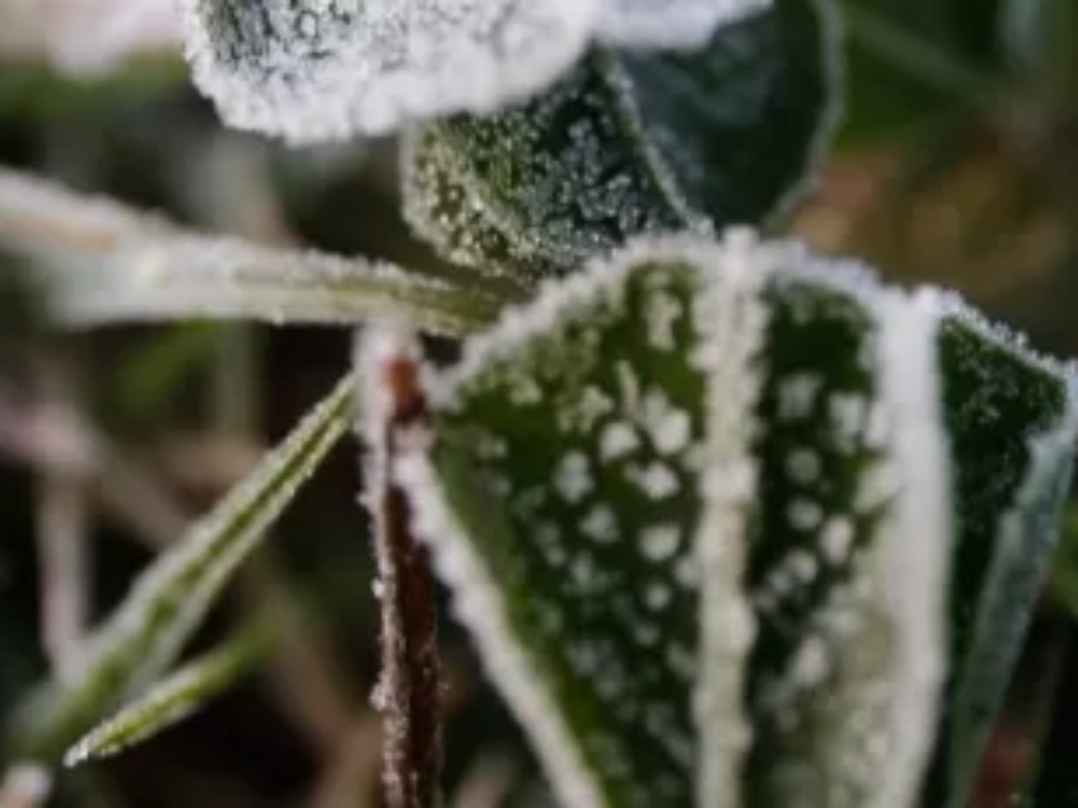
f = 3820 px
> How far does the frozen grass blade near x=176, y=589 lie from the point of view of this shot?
Approximately 7.7 cm
